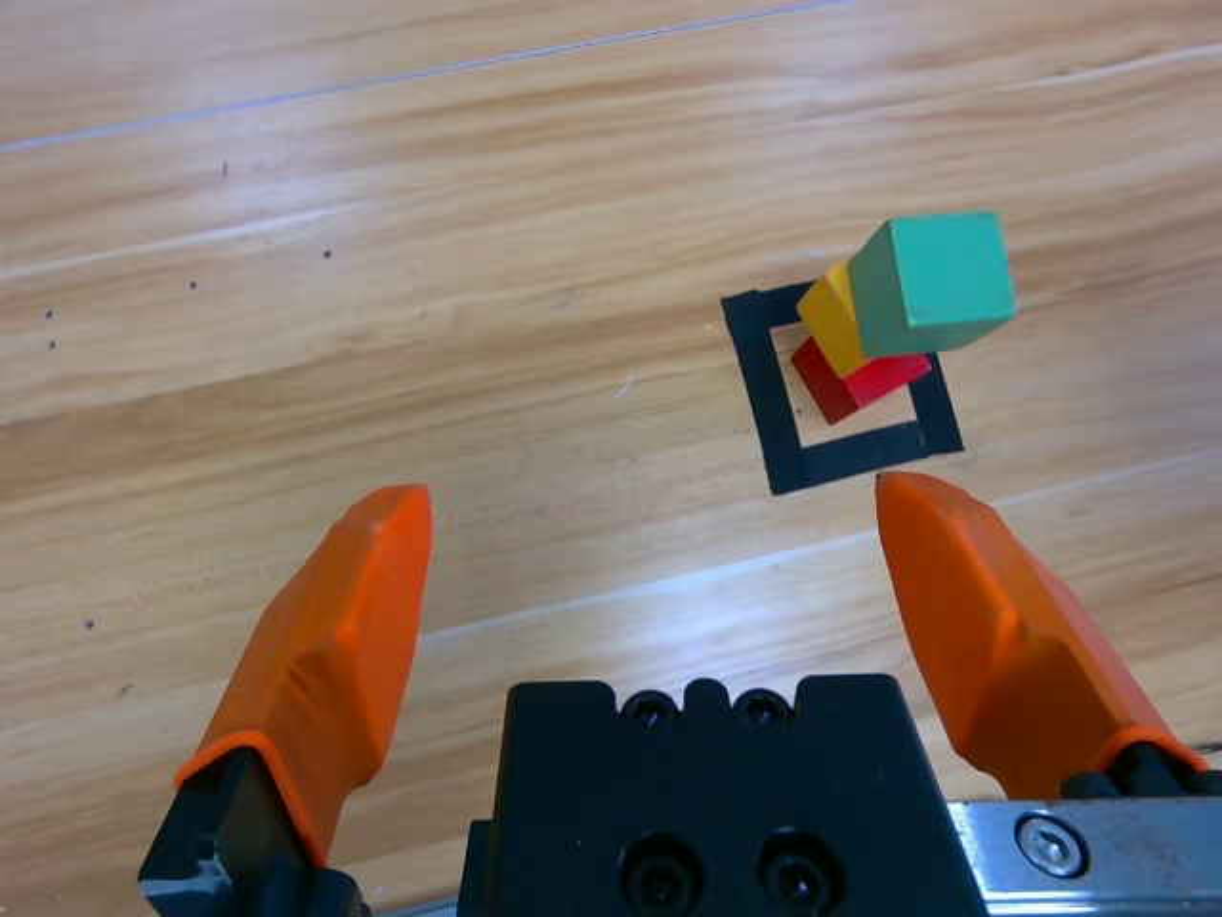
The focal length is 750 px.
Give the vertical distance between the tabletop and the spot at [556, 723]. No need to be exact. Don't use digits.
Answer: Twenty-eight centimetres.
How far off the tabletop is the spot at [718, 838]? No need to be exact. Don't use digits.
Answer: Twenty-nine centimetres.
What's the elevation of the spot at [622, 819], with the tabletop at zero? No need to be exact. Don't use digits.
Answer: Twenty-nine centimetres.
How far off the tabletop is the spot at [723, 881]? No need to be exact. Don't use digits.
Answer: Thirty centimetres.
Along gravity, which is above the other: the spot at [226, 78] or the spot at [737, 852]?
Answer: The spot at [737, 852].
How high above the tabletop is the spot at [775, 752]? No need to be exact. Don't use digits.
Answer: Twenty-nine centimetres.
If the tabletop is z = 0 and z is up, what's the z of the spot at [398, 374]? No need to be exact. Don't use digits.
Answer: Zero centimetres.
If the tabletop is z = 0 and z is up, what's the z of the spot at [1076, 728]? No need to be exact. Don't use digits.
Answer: Twenty-seven centimetres.
